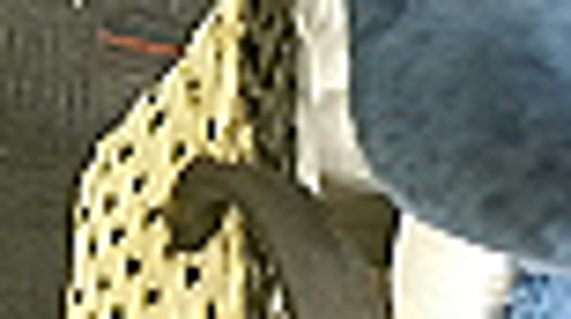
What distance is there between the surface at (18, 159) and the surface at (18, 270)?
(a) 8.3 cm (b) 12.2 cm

(b)

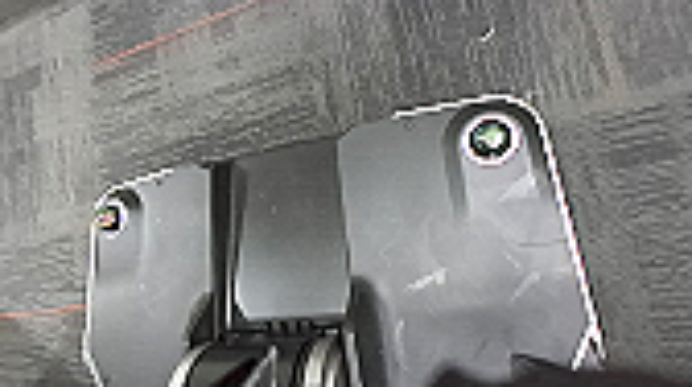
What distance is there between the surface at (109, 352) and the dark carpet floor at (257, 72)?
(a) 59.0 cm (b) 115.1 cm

(a)

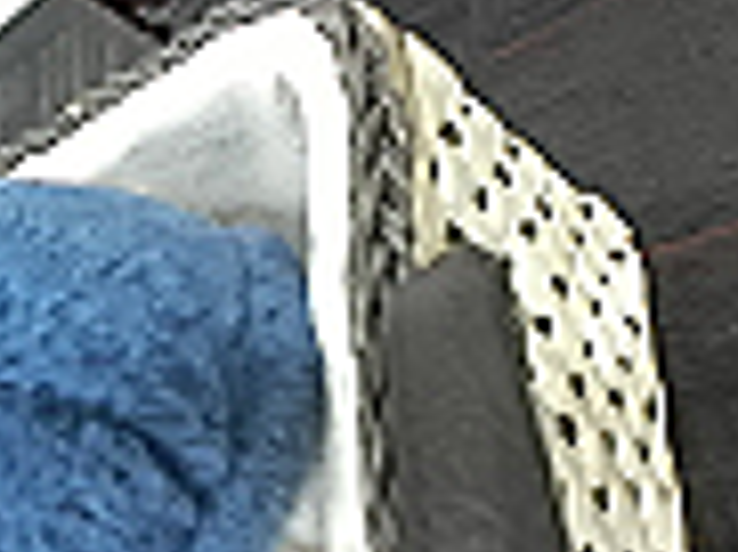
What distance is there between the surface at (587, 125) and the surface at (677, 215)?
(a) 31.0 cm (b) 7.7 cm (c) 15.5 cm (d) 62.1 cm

(c)

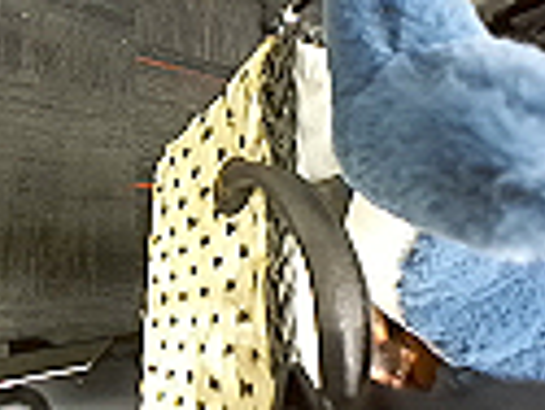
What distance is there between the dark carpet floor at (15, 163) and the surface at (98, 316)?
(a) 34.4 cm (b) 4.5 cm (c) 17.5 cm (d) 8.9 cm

(a)

